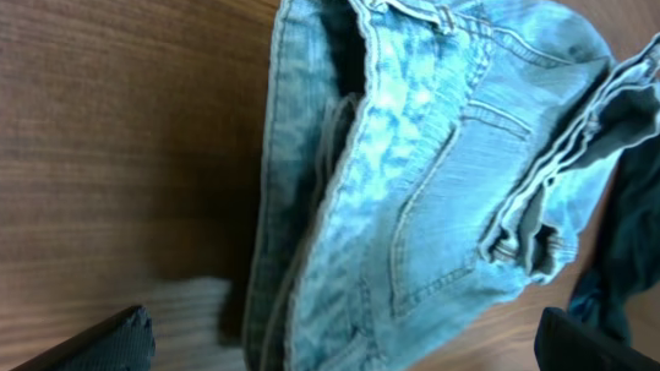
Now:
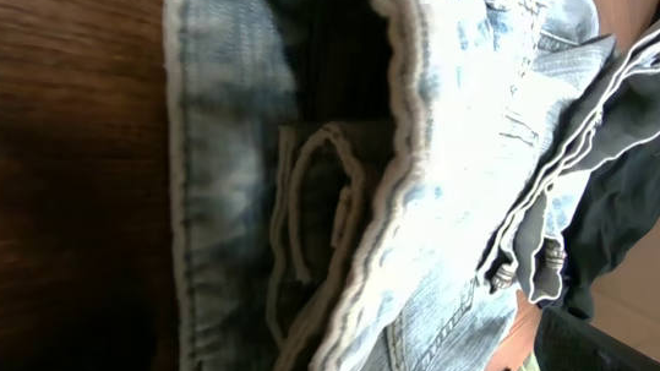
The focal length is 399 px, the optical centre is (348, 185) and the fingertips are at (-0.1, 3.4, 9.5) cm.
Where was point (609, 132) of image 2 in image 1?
[608, 139]
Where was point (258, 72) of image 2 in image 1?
[316, 65]
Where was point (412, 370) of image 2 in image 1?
[409, 293]
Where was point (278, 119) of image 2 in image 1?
[326, 93]
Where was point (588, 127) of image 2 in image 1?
[577, 131]
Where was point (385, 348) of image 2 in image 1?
[387, 263]
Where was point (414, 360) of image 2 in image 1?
[412, 287]
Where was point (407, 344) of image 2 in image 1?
[406, 272]
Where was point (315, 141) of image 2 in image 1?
[343, 103]
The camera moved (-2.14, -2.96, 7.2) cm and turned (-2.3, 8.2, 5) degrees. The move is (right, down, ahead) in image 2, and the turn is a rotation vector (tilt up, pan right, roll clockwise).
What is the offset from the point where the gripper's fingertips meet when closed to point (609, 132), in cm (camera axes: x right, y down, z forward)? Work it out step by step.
In image 1: (608, 139)
Lens distortion: small
Corrected for the turn = (608, 139) rotated by (2.3, -8.2, -5) degrees = (529, 108)
Disparity in x = 529 - 609 = -80 px
Pixels from centre = 529 - 348 = 181 px
Depth = (focal length * move right - pixels from centre * move ahead) / disparity = (399 * (-2.14) - 181 * 7.2) / (-80) = (-853.86 - 1303.2) / (-80) = -2157.06 / (-80) = 27.0 cm
Right of the camera ~ 17.9 cm
Down from the camera ~ -3.6 cm
From the fingertips = (right, down, depth) - fingertips = (17.9, -3.6, 27.0) - (-0.1, 3.4, 9.5) = (18.0, -7.0, 17.5) cm
Between the fingers? no
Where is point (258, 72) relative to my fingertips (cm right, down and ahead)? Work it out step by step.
In image 1: (316, 65)
Lens distortion: small
Corrected for the turn = (316, 65) rotated by (2.3, -8.2, -5) degrees = (245, 50)
Disparity in y = 50 - 72 = -22 px
Pixels from centre = 50 - 185 = -135 px
Depth = (focal length * move down - pixels from centre * move ahead) / disparity = (399 * (-2.96) - (-135) * 7.2) / (-22) = (-1181.04 - (-972)) / (-22) = -209.04 / (-22) = 9.5 cm
Right of the camera = (x - centre x) * depth / focal length = (258 - 348) * 9.5 / 399 = -2.1 cm
Down from the camera = (y - centre y) * depth / focal length = (72 - 185) * 9.5 / 399 = -2.7 cm
From the fingertips = (right, down, depth) - fingertips = (-2.1, -2.7, 9.5) - (-0.1, 3.4, 9.5) = (-2.0, -6.1, 0.0) cm
Between the fingers? no
